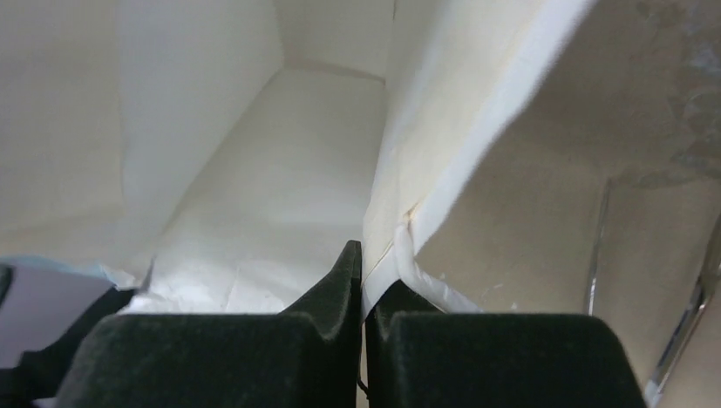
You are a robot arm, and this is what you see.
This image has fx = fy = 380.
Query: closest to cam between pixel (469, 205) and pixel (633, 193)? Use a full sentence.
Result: When pixel (469, 205) and pixel (633, 193) are compared by distance to the camera, the closer is pixel (633, 193).
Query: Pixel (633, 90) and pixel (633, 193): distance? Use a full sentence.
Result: A straight line from pixel (633, 90) to pixel (633, 193) would be 0.081 meters long.
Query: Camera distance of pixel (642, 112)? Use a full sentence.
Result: The estimated depth of pixel (642, 112) from the camera is 0.287 meters.
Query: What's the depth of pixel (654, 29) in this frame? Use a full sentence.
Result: Pixel (654, 29) has a depth from the camera of 0.284 meters.
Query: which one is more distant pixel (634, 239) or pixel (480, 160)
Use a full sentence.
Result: Of pixel (634, 239) and pixel (480, 160), the more remote from the camera is pixel (480, 160).
